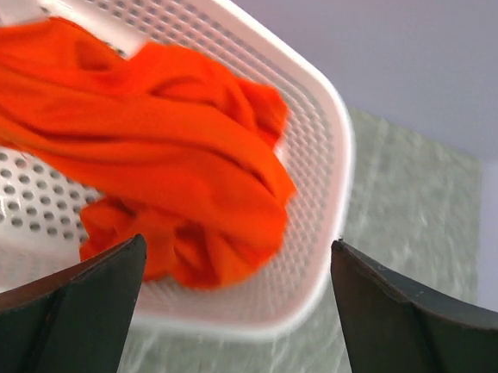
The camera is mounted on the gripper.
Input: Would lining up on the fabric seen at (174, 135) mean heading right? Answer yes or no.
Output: no
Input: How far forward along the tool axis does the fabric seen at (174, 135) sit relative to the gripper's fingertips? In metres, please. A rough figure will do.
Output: approx. 0.11 metres
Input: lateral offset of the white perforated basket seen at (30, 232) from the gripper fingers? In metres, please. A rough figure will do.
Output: 0.16 metres left
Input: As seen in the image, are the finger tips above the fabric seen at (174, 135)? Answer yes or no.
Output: no
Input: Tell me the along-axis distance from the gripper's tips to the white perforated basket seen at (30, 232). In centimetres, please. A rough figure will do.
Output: approx. 6 centimetres
